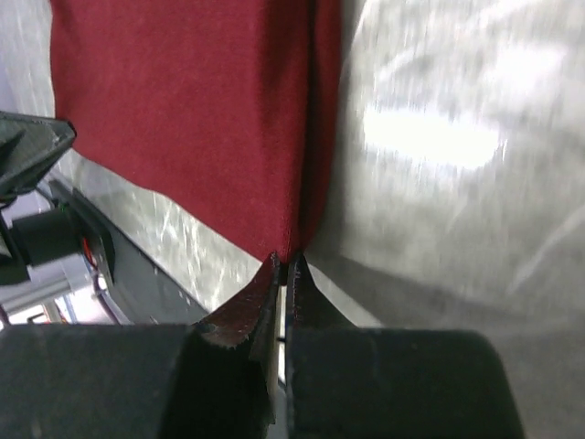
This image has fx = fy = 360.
What's the distance from my viewpoint to point [5, 303] (m)? Roughly is fine.
0.65 m
How much distance separates the camera from point [454, 275] (m)? Roughly is fine.
0.11 m
What's the distance from my viewpoint to point [446, 312] (m)? Roughly is fine.
0.11 m
the depth at point [423, 67] (m)? Roughly is fine.
0.10 m
Which is the far one, point [186, 160] or point [295, 38]?
point [186, 160]
Where along the depth axis is point [208, 93], counting from the camera (m)? Roughly is fine.
0.15 m
